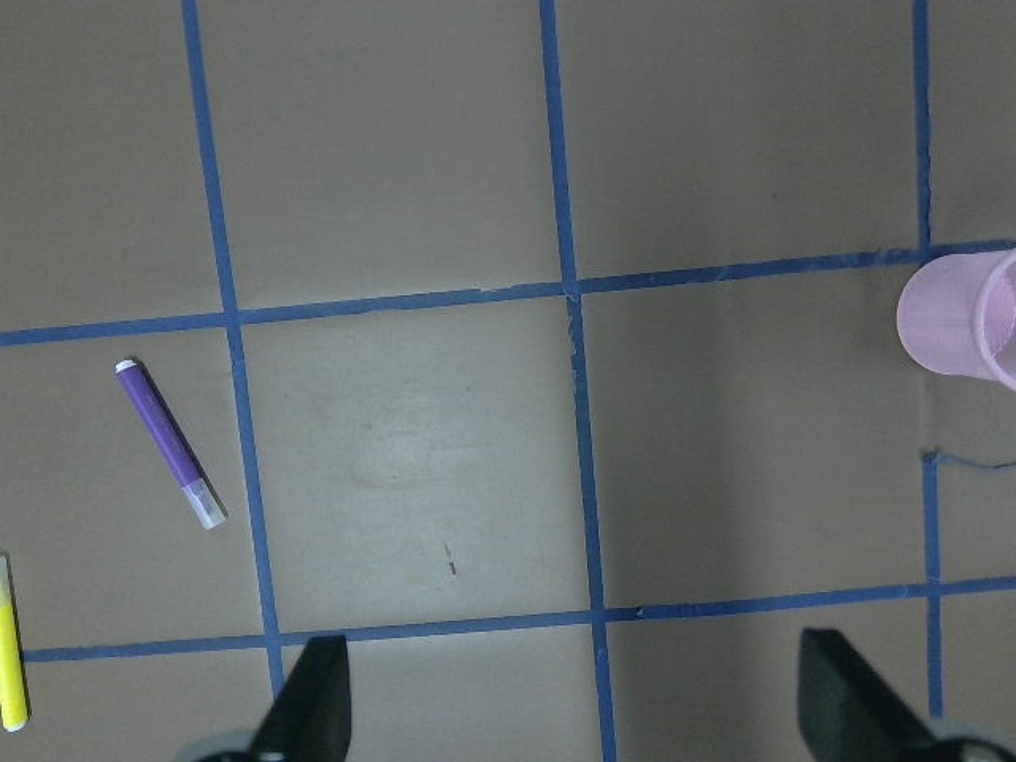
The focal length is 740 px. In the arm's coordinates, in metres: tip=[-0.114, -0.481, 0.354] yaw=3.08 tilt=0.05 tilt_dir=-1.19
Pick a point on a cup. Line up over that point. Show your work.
Cup: pixel (962, 318)
Going straight down, the gripper lands at: (544, 428)
Error right in the image ~ 0.239 m
Error up in the image ~ 0.073 m
Image right, in the arm's axes = (cos(yaw), sin(yaw)) = (cos(3.08), sin(3.08)) = (-0.998, 0.062)
Image up, in the arm's axes = (-sin(yaw), cos(yaw)) = (-0.062, -0.998)
Move = error right * image right + error up * image up = 0.239 * (-0.998, 0.062) + 0.073 * (-0.062, -0.998) = (-0.243, -0.058) m
Goal = tip + move = (-0.114, -0.481) + (-0.243, -0.058) = (-0.357, -0.539) m
Distance to move = sqrt((-0.243)**2 + (-0.058)**2) = 0.250 m
Already lined up (within 0.02 m)? 0.250 >= 0.02, so no
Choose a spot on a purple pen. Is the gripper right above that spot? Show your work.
Purple pen: pixel (169, 443)
Going straight down, the gripper lands at: (544, 428)
Error right in the image ~ -0.268 m
Error up in the image ~ -0.006 m
Image right, in the arm's axes = (cos(yaw), sin(yaw)) = (cos(3.08), sin(3.08)) = (-0.998, 0.062)
Image up, in the arm's axes = (-sin(yaw), cos(yaw)) = (-0.062, -0.998)
Move = error right * image right + error up * image up = -0.268 * (-0.998, 0.062) + (-0.006) * (-0.062, -0.998) = (0.268, -0.011) m
Goal = tip + move = (-0.114, -0.481) + (0.268, -0.011) = (0.154, -0.492) m
Distance to move = sqrt(0.268**2 + (-0.011)**2) = 0.268 m
Lined up (within 0.02 m)? 0.268 >= 0.02, so no
